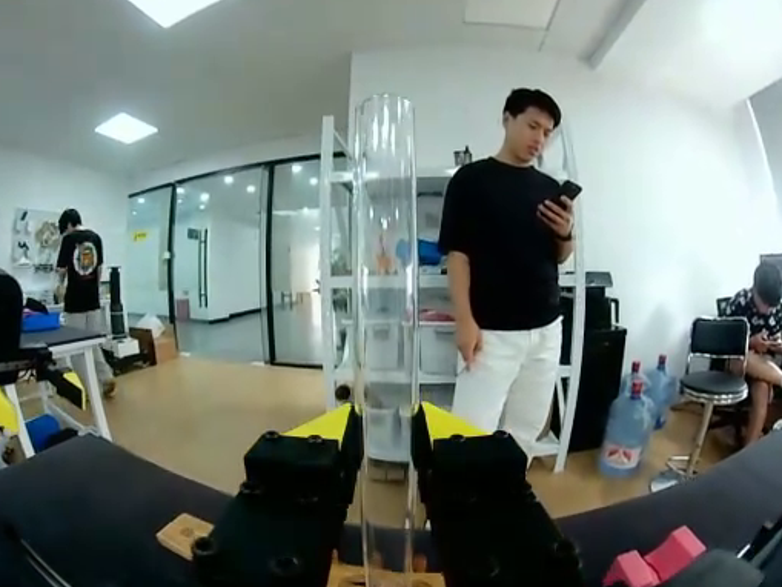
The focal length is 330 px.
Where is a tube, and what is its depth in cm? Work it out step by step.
Location: (383, 188)
Edge pixels: (355, 348), (417, 348)
Span in pixels = 417 - 355 = 62 px
True span ~ 1.9 cm
Distance from the camera = focal length * true span / span in pixels = 330 * 1.9 / 62 = 10.1 cm
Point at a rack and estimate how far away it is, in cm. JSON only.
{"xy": [335, 180], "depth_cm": 136.5}
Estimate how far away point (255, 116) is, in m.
2.66
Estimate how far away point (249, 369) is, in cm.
312.9
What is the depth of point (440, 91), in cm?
177.4
